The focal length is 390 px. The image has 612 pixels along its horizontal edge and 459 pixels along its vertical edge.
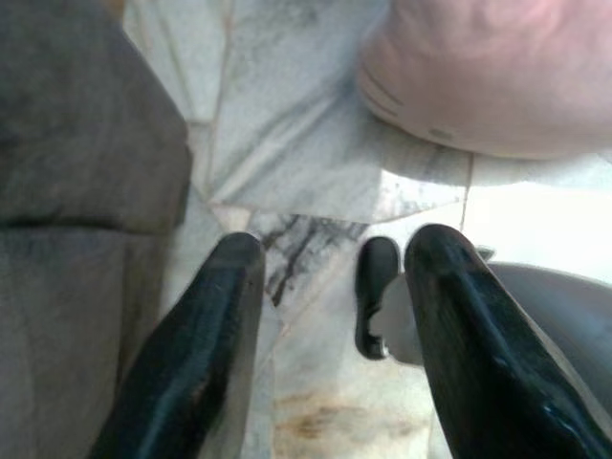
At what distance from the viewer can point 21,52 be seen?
25.4cm

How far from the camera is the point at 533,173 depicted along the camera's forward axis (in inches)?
23.94

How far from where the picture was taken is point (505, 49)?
1.161 feet

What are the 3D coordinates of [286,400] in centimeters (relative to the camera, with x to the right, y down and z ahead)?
(-4.0, 29.0, 63.7)

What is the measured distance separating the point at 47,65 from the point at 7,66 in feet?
0.114

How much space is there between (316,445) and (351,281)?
276 mm

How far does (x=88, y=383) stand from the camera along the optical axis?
1.141 ft

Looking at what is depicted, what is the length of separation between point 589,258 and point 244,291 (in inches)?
27.12

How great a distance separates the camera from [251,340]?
0.081 metres

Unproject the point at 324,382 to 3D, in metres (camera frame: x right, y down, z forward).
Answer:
(0.024, 0.259, 0.632)

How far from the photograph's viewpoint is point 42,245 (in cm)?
30.1

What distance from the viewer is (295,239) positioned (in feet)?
2.098

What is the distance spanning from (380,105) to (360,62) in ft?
0.223

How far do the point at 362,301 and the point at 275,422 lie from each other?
252 millimetres

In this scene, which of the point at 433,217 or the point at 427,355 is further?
the point at 433,217

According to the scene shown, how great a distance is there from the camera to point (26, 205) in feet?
0.928

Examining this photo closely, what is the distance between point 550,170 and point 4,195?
684 millimetres

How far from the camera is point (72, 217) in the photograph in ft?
1.083

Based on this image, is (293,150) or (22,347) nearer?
(22,347)

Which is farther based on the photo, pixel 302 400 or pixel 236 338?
pixel 302 400

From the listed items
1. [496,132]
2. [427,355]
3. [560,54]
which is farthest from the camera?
[496,132]

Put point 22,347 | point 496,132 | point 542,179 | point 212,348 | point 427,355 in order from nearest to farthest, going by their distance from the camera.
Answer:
1. point 212,348
2. point 427,355
3. point 22,347
4. point 496,132
5. point 542,179

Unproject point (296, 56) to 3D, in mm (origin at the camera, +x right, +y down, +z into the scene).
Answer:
(-22, -282, 647)
